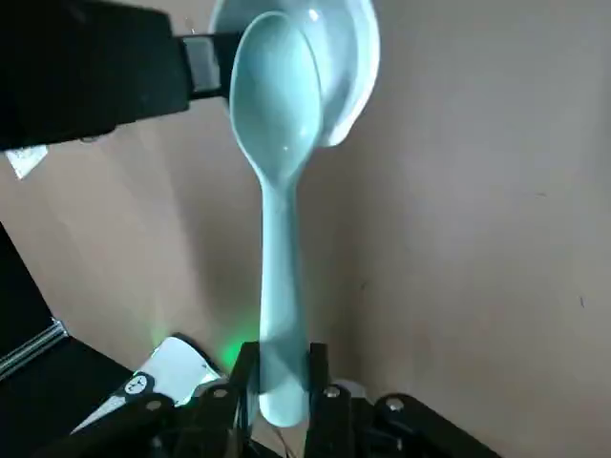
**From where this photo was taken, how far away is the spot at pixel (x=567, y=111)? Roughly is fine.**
approximately 26 cm

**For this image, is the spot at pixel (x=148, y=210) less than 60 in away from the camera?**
yes

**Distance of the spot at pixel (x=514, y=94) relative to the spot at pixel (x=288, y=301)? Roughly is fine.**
approximately 24 cm

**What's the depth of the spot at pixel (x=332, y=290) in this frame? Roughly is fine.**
approximately 46 cm

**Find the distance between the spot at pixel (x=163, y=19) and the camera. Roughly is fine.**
approximately 14 cm

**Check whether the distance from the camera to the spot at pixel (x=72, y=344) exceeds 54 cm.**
yes

